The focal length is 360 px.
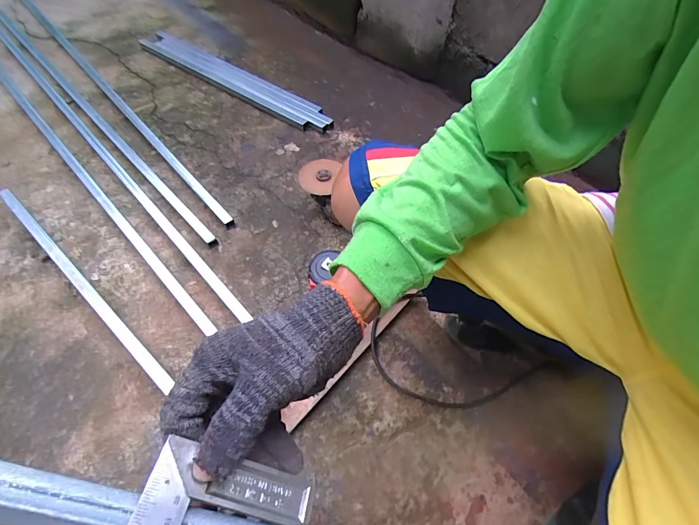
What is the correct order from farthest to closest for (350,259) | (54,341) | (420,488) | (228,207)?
1. (228,207)
2. (54,341)
3. (420,488)
4. (350,259)

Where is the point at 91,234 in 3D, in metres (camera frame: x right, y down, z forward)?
(-0.504, -0.055, 0.710)

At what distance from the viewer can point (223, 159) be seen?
834 millimetres

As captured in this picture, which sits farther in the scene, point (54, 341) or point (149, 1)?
point (149, 1)

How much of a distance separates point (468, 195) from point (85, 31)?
1.334 metres

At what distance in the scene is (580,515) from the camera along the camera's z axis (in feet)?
1.556

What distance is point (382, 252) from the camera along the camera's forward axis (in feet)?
0.908

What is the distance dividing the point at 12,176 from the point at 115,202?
24.0cm

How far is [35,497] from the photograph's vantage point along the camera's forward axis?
0.597 ft

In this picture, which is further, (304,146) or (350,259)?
(304,146)

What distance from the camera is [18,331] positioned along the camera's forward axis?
600 millimetres

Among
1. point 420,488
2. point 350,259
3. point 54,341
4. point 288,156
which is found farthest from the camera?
point 288,156

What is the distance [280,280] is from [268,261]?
0.050m

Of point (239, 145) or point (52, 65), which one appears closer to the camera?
point (239, 145)

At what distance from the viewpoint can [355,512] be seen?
1.609 feet

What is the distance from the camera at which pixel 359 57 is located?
1032 millimetres

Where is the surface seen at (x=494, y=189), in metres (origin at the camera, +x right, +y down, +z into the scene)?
(0.123, -0.062, 0.309)

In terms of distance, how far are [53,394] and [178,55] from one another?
886mm

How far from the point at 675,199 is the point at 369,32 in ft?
3.129

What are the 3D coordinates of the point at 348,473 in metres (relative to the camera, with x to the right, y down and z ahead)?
(-0.001, 0.301, 0.519)

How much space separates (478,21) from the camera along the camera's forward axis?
787mm

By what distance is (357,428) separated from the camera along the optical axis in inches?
21.72

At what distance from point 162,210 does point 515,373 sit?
2.388 ft
